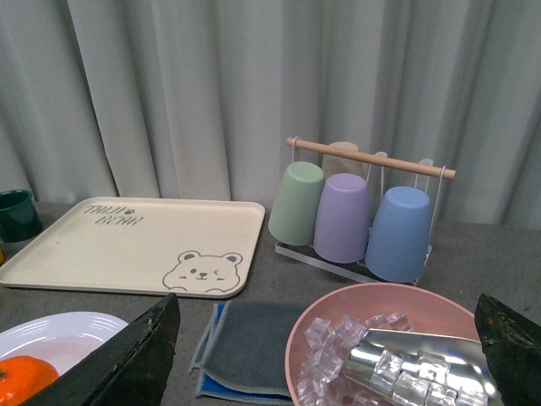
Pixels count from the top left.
Q1. Poking the pink bowl at (431,313) so it moves away from the image's vertical centre line: right or left side?
[a] left [b] right
A1. [a]

Q2. Which side of the pink bowl at (431,313) would you tap to send it toward the middle of the picture, right or left?
[a] left [b] right
A2. [b]

